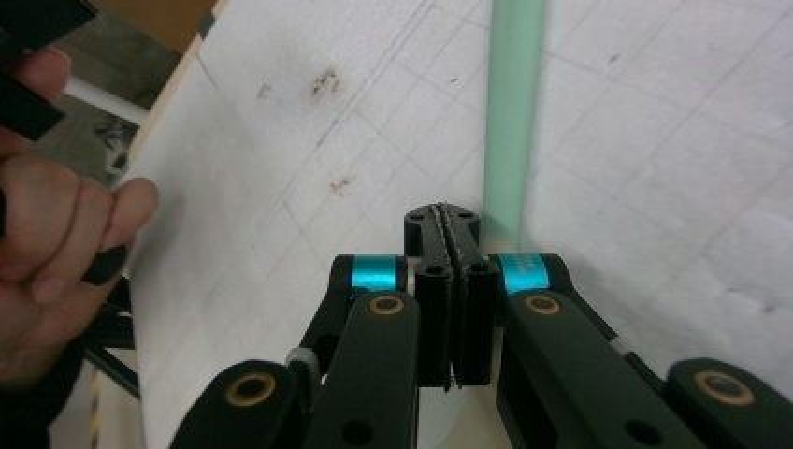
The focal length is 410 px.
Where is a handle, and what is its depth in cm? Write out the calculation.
Location: (511, 113)
Opposite edges: (487, 124), (531, 127)
Size in pixels = √((531 - 487)² + (127 - 124)²) = 44 px
Physical size ≈ 1.2 cm
Depth = focal length × physical size / size in pixels = 410 × 1.2 / 44 = 11.2 cm
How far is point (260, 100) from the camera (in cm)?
21.1
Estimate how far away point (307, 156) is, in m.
0.168
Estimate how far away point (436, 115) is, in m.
0.130
